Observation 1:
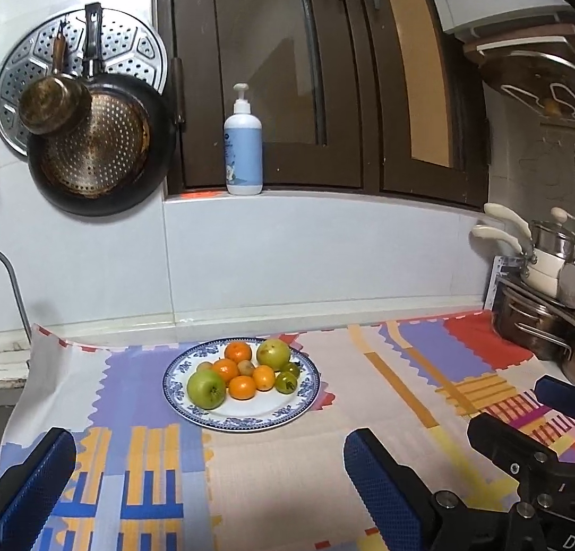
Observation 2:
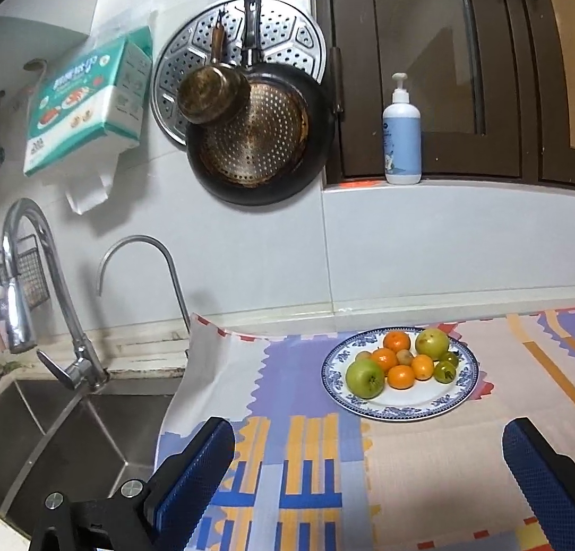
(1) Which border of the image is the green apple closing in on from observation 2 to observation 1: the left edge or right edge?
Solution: left edge
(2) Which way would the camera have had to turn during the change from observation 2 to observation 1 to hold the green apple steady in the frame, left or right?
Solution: left
